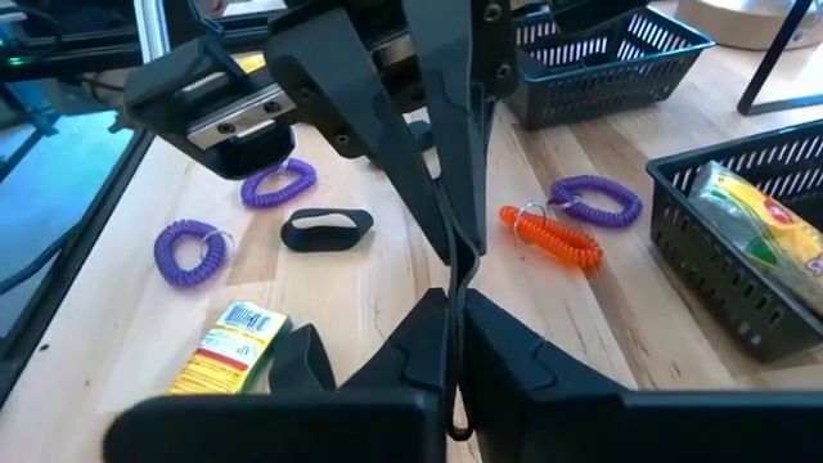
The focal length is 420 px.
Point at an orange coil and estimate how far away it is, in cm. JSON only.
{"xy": [572, 246], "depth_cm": 24.9}
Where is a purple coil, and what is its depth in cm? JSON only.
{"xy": [270, 199], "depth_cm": 29.6}
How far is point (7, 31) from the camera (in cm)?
47.8
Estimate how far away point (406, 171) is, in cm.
11.7
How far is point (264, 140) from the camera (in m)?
0.177
